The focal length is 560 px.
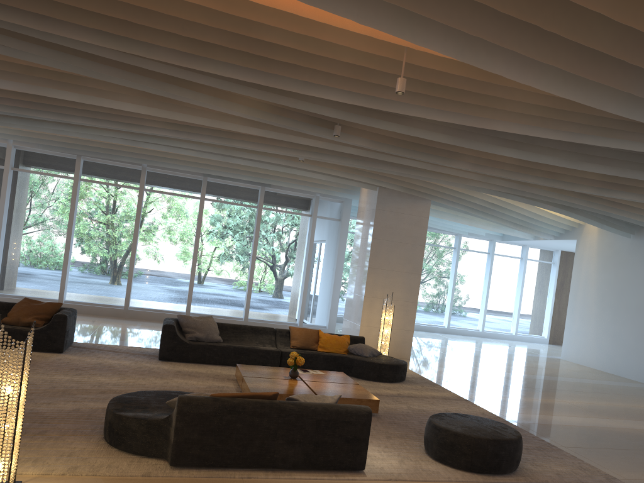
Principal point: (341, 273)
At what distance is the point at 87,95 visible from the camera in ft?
24.2

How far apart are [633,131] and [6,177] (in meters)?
12.0

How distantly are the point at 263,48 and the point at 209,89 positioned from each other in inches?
59.1

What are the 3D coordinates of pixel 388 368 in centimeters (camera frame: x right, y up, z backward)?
(78, -156, -912)

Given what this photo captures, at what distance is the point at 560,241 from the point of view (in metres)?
17.2

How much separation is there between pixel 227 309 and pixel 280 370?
611 centimetres

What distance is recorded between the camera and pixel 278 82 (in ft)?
18.5

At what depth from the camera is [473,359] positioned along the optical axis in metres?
13.6

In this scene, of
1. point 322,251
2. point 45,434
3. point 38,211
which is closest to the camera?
point 45,434

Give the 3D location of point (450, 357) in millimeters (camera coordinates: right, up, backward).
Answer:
(2625, -2013, -13395)

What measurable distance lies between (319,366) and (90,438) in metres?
4.73

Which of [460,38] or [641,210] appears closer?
[460,38]

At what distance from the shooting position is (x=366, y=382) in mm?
8947

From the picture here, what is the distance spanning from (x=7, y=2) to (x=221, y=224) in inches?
354

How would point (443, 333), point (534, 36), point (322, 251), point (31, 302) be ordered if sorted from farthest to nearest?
point (443, 333), point (322, 251), point (31, 302), point (534, 36)

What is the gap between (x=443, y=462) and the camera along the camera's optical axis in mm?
5418

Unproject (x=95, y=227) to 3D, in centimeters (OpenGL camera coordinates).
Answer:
(-561, 106, -1276)

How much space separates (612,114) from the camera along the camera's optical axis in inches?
235

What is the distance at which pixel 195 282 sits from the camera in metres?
13.4

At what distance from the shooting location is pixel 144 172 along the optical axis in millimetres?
12785

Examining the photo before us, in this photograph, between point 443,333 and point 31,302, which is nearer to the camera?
point 31,302

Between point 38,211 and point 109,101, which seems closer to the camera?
point 109,101

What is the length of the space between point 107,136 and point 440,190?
659 cm
